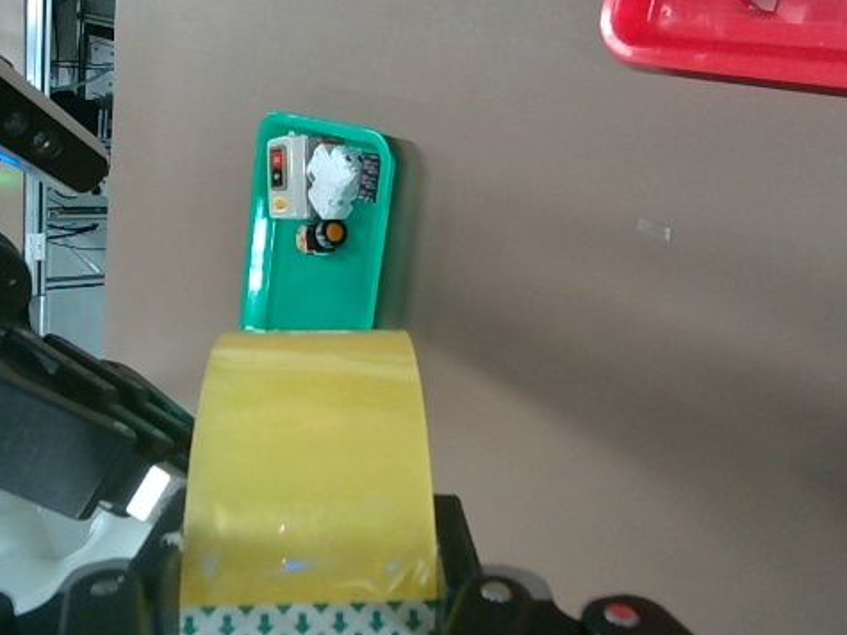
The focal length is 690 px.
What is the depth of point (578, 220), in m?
0.59
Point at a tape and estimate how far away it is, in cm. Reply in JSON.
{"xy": [311, 566], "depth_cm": 13.7}
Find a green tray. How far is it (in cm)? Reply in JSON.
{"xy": [295, 289], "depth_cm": 90.1}
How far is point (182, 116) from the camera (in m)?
1.14
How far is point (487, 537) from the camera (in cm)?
69.4
